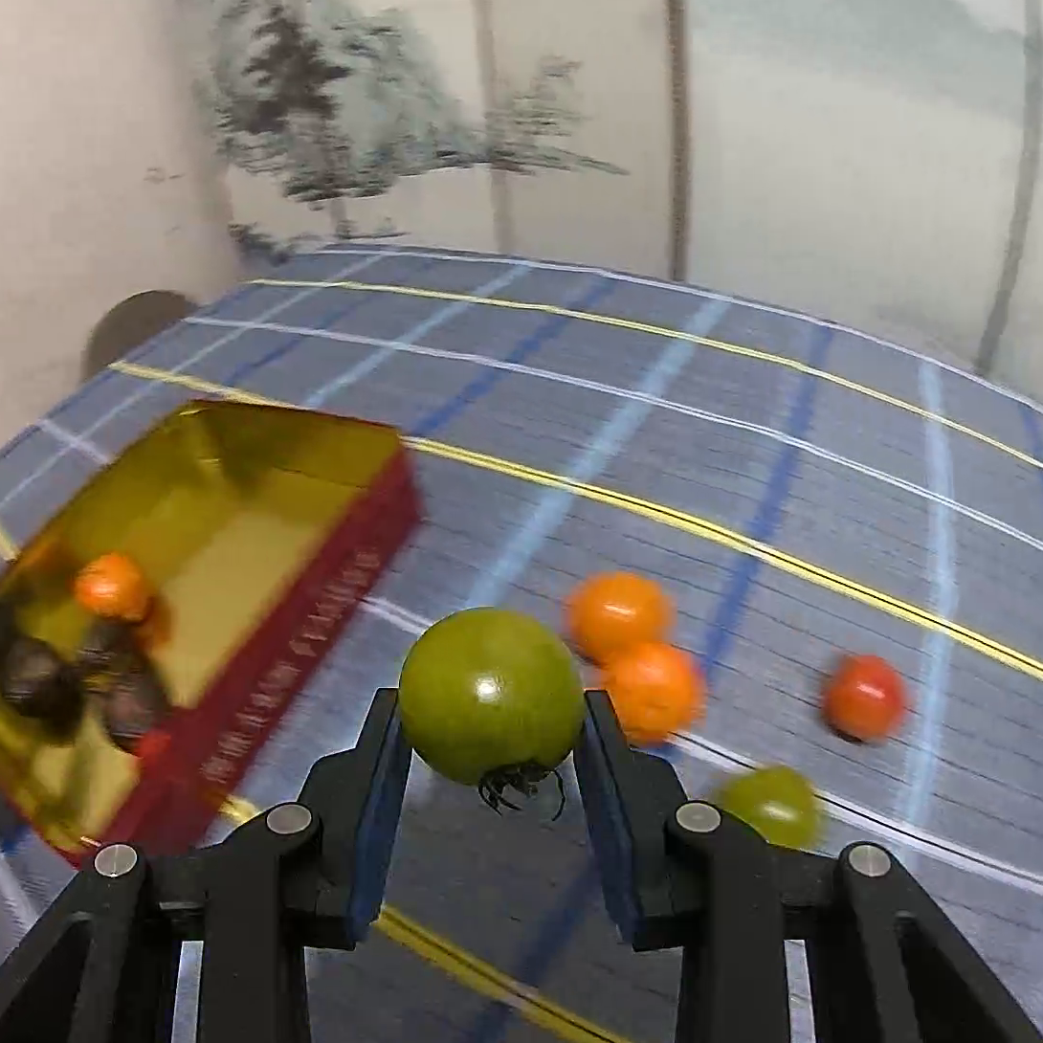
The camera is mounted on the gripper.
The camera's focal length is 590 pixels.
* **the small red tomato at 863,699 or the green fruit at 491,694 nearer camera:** green fruit
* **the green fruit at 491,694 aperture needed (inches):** 1.3
